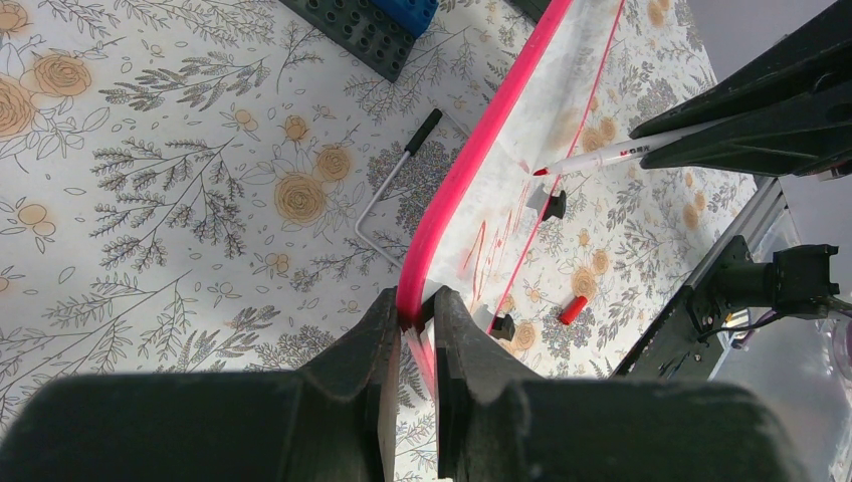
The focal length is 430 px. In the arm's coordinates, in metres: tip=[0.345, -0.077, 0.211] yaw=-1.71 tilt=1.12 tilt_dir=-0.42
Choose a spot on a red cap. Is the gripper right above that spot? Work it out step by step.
Red cap: at (569, 315)
Spot straight below the gripper: (290, 310)
Offset right in the image ≈ 0.290 m
Offset up in the image ≈ -0.003 m
Image right, in the arm's axes = (cos(yaw), sin(yaw)) = (cos(-1.71), sin(-1.71)) = (-0.139, -0.990)
Image up, in the arm's axes = (-sin(yaw), cos(yaw)) = (0.990, -0.139)
Move = offset right × image right + offset up × image up = 0.290 × (-0.139, -0.990) + (-0.003) × (0.990, -0.139) = (-0.043, -0.287) m
Target = tip + move = (0.345, -0.077) + (-0.043, -0.287) = (0.302, -0.364) m
Distance to move = √((-0.043)² + (-0.287)²) = 0.290 m
Lined up (within 0.02 m)? 0.290 ≥ 0.02, so no
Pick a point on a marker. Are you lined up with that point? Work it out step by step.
Marker: at (631, 150)
Spot straight below the gripper: (290, 310)
Offset right in the image ≈ 0.125 m
Offset up in the image ≈ 0.080 m
Image right, in the arm's axes = (cos(yaw), sin(yaw)) = (cos(-1.71), sin(-1.71)) = (-0.139, -0.990)
Image up, in the arm's axes = (-sin(yaw), cos(yaw)) = (0.990, -0.139)
Move = offset right × image right + offset up × image up = 0.125 × (-0.139, -0.990) + 0.080 × (0.990, -0.139) = (0.062, -0.135) m
Target = tip + move = (0.345, -0.077) + (0.062, -0.135) = (0.407, -0.212) m
Distance to move = √(0.062² + (-0.135)²) = 0.149 m
Lined up (within 0.02 m)? 0.149 ≥ 0.02, so no
